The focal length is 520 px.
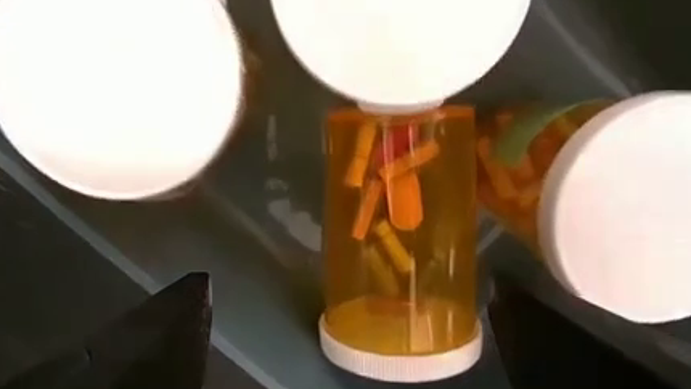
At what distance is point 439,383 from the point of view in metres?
0.157

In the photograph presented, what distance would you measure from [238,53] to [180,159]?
0.022 meters

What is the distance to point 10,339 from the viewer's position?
16.9 cm

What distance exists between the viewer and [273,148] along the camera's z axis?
16.2 centimetres

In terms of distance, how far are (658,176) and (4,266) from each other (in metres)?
0.186

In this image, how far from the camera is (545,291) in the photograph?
9.3 centimetres

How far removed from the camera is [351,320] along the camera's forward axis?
13.8 centimetres

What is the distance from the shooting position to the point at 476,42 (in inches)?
3.81

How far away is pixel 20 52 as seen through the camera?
8.8 centimetres

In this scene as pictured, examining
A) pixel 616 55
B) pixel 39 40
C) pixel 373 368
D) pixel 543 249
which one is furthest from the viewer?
pixel 616 55

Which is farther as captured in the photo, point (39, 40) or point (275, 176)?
point (275, 176)

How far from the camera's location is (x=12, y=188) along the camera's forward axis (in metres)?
0.160

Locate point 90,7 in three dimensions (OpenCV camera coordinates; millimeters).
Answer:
(-44, -33, 88)

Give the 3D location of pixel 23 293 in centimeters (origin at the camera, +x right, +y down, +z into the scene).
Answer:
(-10.8, 3.3, 16.6)

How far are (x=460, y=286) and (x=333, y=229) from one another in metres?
0.038

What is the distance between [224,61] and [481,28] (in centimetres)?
4.7

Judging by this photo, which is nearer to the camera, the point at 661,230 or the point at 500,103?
the point at 661,230
